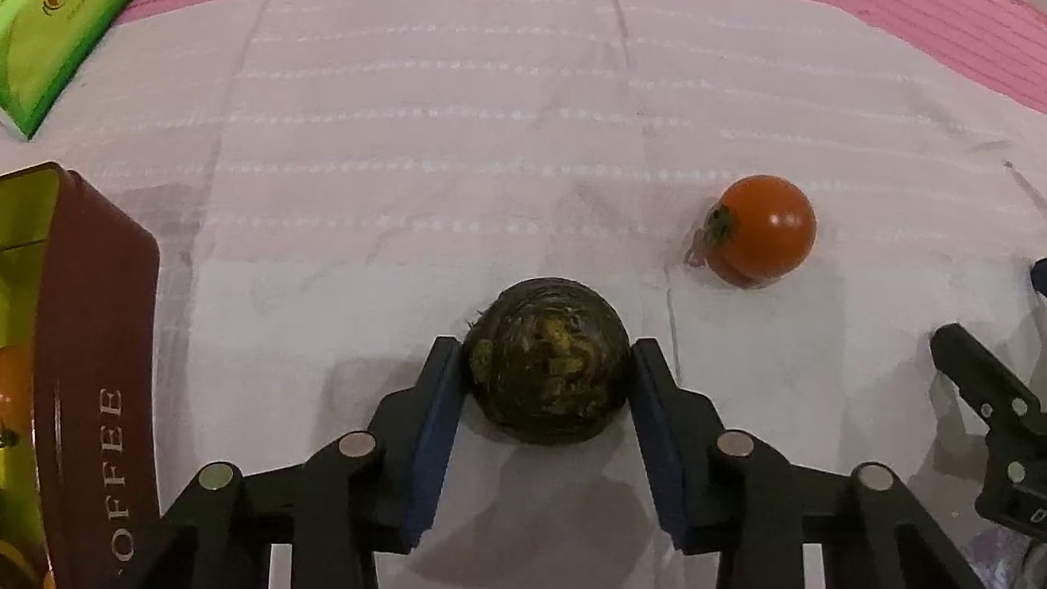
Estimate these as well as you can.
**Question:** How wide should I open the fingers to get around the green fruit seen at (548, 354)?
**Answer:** approximately 0.038 meters

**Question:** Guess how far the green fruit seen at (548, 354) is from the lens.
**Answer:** approximately 0.104 meters

